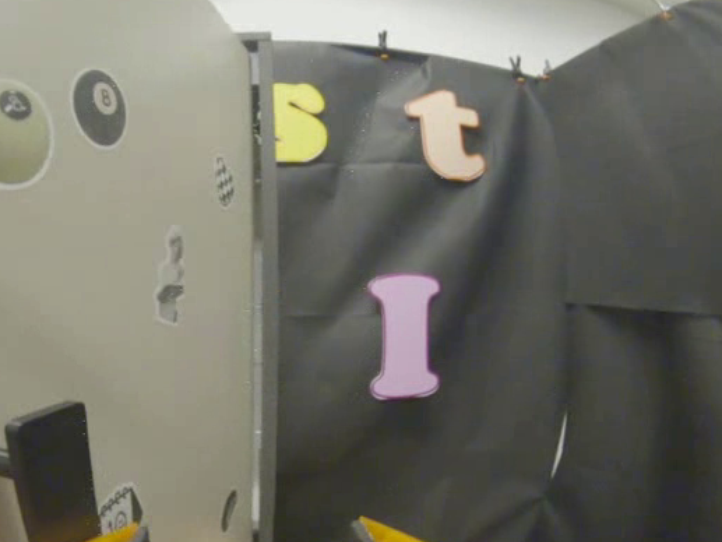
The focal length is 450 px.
<question>Which of these two is further from the camera: the point at 584,481, the point at 566,274?</question>
<answer>the point at 566,274</answer>
<question>Checking: how far is the point at 328,355 from my camera right now in mm?</question>
<answer>approximately 1060 millimeters</answer>
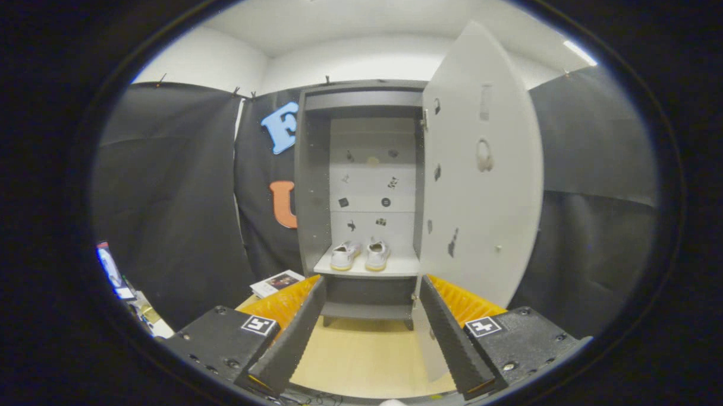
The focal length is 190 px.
<question>Which of these two is further from the camera: the booklet at 276,282, the pale shelf at 395,266?</question>
<answer>the booklet</answer>
<question>Checking: how far is the shoe cabinet at 365,183 from my camera right now in mm?</question>
<answer>approximately 771 millimeters</answer>
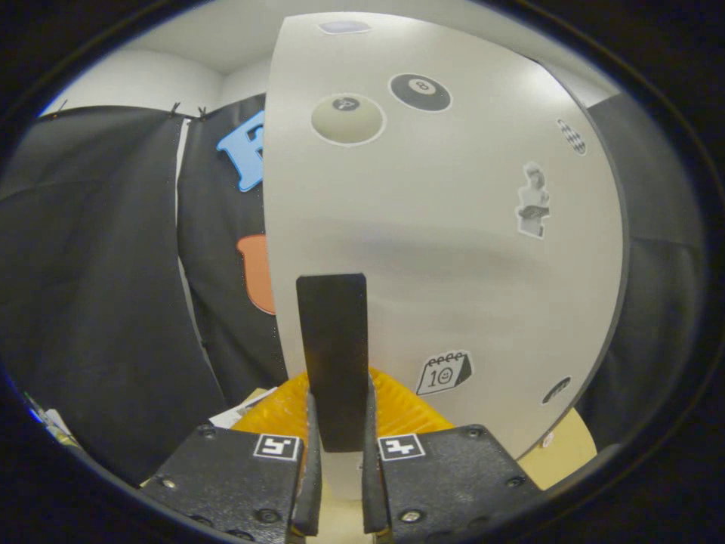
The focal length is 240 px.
<question>Which of these two is further from the camera: the point at 429,251, the flat black handle at 331,325?</question>
<answer>the point at 429,251</answer>
<question>Checking: how far is the white shoe cabinet door at 452,227 from my camera right now in mm?</question>
<answer>approximately 143 millimeters</answer>
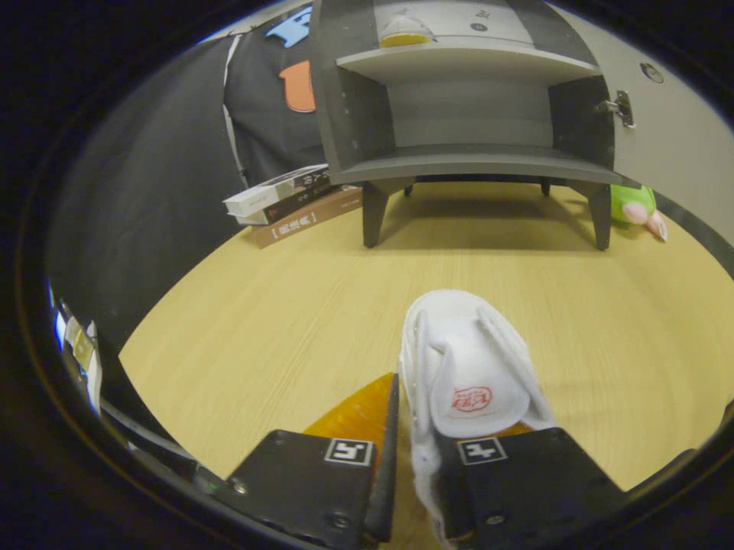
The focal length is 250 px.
<question>Which of these two is further from the camera: the shoe cabinet at 476,114, the point at 358,348?</question>
<answer>the shoe cabinet at 476,114</answer>
<question>Checking: how far is the point at 321,392 from my camera right now in mm?</question>
<answer>approximately 150 millimeters</answer>
